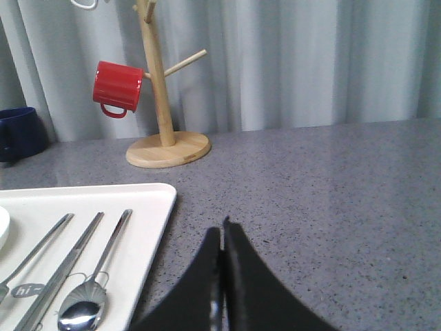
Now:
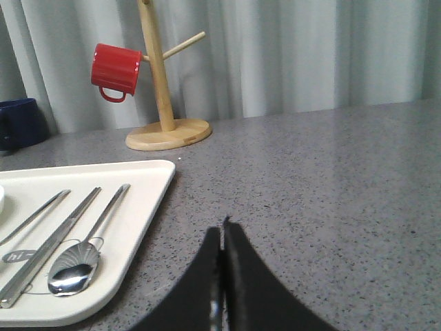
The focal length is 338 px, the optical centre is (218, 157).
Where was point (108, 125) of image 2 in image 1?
[108, 134]
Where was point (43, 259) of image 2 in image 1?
[51, 296]
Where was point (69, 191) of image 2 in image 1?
[73, 215]
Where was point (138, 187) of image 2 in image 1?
[140, 213]
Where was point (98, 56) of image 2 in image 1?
[100, 75]
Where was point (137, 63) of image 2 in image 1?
[139, 81]
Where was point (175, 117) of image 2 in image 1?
[174, 129]
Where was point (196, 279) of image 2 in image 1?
on the gripper
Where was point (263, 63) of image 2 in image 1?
[263, 79]
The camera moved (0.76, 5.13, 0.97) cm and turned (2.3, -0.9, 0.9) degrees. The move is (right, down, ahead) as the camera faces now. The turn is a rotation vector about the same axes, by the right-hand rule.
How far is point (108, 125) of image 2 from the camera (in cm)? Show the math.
In image 1: (108, 134)
Lens distortion: small
Corrected for the turn = (108, 134) rotated by (-2.3, 0.9, -0.9) degrees = (114, 149)
Disparity in y = 149 - 125 = 24 px
Pixels from centre = 149 - 157 = -8 px
Depth = (focal length × move down - pixels from centre × move ahead) / disparity = (338 × 5.13 - (-8) × 0.97) / 24 = (1733.94 - (-7.76)) / 24 = 1741.7 / 24 = 72.6 cm
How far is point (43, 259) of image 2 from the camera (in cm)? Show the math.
In image 1: (51, 296)
Lens distortion: small
Corrected for the turn = (51, 296) rotated by (-2.3, 0.9, -0.9) degrees = (57, 314)
Disparity in y = 314 - 259 = 55 px
Pixels from centre = 314 - 157 = 157 px
Depth = (focal length × move down - pixels from centre × move ahead) / disparity = (338 × 5.13 - 157 × 0.97) / 55 = (1733.94 - 152.29) / 55 = 1581.65 / 55 = 28.8 cm
